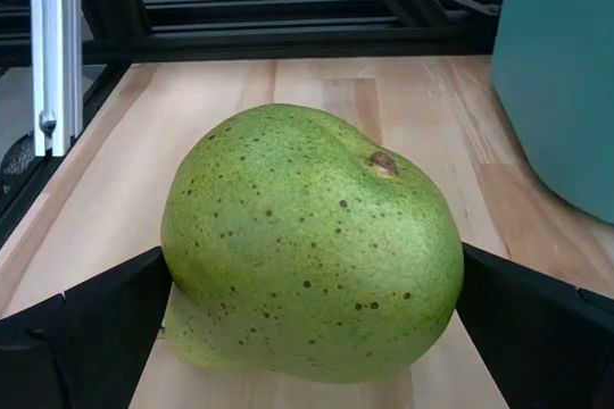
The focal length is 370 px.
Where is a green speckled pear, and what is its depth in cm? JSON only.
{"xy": [312, 238], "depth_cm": 7.9}
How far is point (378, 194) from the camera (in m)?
0.083
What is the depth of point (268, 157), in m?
0.084
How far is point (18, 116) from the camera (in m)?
0.252
